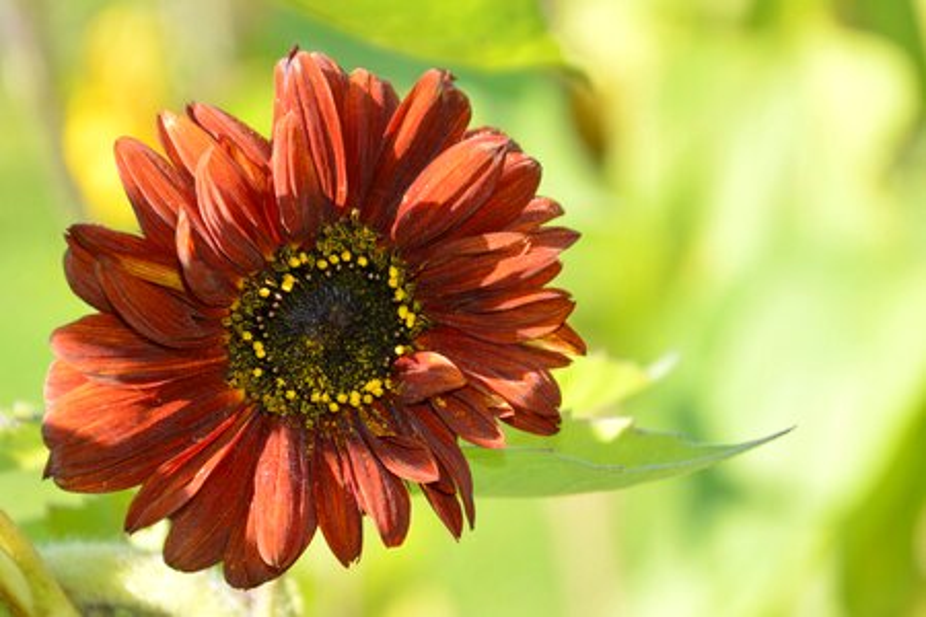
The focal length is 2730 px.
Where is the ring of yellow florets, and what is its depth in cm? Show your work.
Pixel: (324, 325)
Edge pixels: (250, 397), (396, 256)
Size in the image = sqrt((396 - 250)^2 + (397 - 256)^2) = 203 px
Real size ≈ 4.5 cm
Distance from the camera = focal length * real size / size in the image = 2730 * 4.5 / 203 = 60.5 cm
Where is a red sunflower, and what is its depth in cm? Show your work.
Pixel: (307, 319)
Edge pixels: (64, 488), (529, 159)
Size in the image = sqrt((529 - 64)^2 + (488 - 159)^2) = 570 px
Real size ≈ 12.2 cm
Distance from the camera = focal length * real size / size in the image = 2730 * 12.2 / 570 = 58.4 cm
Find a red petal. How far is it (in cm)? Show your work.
Pixel: (128, 430)
Edge pixels: (50, 457), (237, 400)
Size in the image = sqrt((237 - 50)^2 + (457 - 400)^2) = 195 px
Real size ≈ 4.1 cm
Distance from the camera = focal length * real size / size in the image = 2730 * 4.1 / 195 = 57.4 cm
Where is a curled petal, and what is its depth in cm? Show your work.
Pixel: (126, 354)
Edge pixels: (52, 340), (223, 369)
Size in the image = sqrt((223 - 52)^2 + (369 - 340)^2) = 173 px
Real size ≈ 3.6 cm
Distance from the camera = focal length * real size / size in the image = 2730 * 3.6 / 173 = 56.8 cm
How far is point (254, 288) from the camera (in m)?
0.599
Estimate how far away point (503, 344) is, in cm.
59.5
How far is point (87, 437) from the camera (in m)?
0.564
